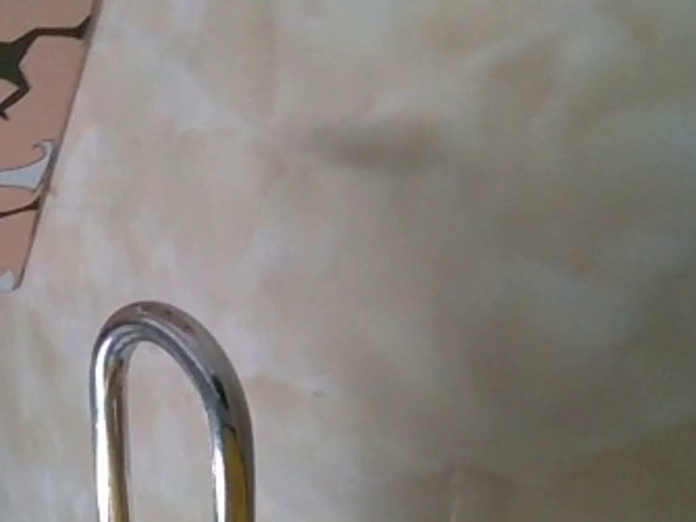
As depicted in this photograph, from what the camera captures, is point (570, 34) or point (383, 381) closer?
point (570, 34)

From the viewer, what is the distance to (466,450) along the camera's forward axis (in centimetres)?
8.6

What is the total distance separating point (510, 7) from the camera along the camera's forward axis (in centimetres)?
7.6

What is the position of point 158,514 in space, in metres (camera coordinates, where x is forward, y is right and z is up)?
(0.155, -0.037, -0.050)

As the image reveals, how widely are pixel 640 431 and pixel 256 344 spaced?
0.197ft

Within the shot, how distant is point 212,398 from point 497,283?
0.030 m

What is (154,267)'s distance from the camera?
143 millimetres

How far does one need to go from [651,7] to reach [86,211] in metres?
0.127

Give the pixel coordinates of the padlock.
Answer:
[227,458]

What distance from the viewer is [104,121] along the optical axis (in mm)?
153

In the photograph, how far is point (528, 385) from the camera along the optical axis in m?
0.078

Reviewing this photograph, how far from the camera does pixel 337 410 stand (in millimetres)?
103

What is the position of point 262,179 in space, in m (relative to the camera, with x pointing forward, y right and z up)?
(0.111, -0.012, 0.011)

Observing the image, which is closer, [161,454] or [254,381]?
[254,381]

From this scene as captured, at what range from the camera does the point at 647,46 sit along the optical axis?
0.066m

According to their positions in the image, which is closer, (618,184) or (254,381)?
(618,184)

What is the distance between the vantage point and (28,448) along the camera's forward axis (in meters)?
0.231

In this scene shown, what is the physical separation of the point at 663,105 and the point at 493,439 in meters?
0.035
